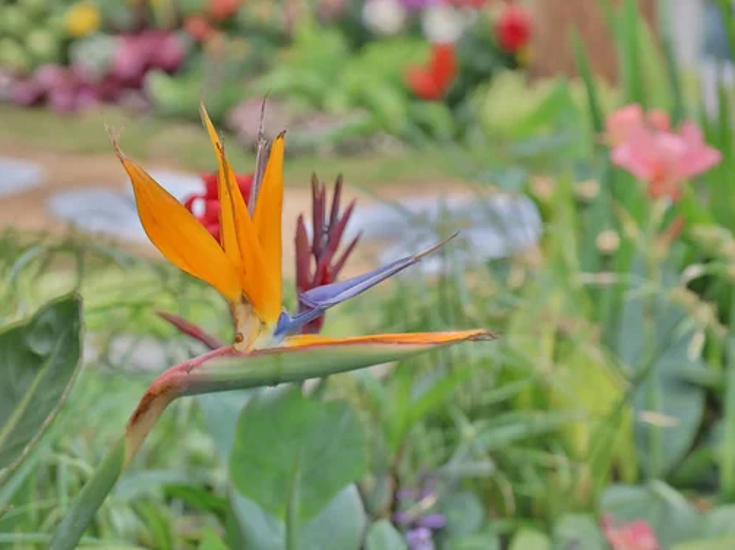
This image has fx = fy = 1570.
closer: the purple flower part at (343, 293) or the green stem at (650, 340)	the purple flower part
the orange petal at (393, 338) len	110 millimeters
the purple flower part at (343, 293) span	110 millimeters
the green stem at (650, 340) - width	10 millimeters
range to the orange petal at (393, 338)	824 millimeters
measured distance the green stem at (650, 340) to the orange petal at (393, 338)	953 millimeters
